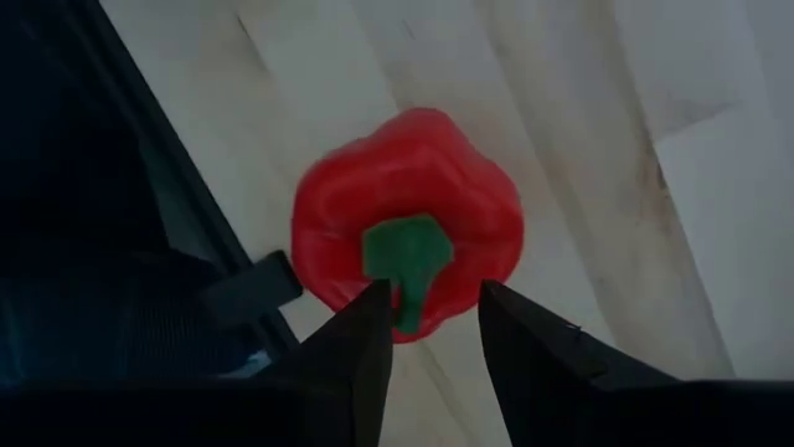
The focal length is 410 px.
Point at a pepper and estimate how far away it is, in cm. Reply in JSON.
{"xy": [410, 216], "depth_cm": 11.6}
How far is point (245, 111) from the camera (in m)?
0.187
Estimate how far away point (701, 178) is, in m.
0.171
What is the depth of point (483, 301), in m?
0.104
